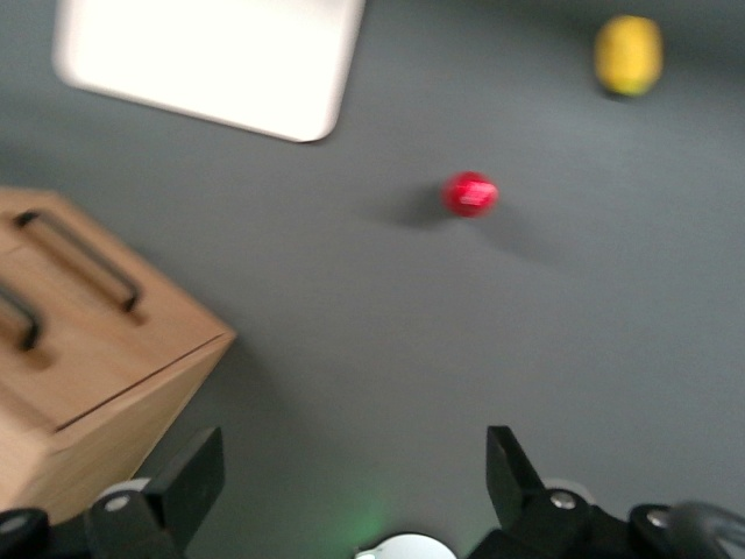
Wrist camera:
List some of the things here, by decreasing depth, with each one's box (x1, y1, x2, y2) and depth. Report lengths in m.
- white tray: [54, 0, 364, 142]; 0.596 m
- yellow lemon: [595, 15, 662, 97]; 0.540 m
- red ball: [442, 171, 499, 218]; 0.477 m
- wooden drawer box: [0, 187, 234, 522]; 0.456 m

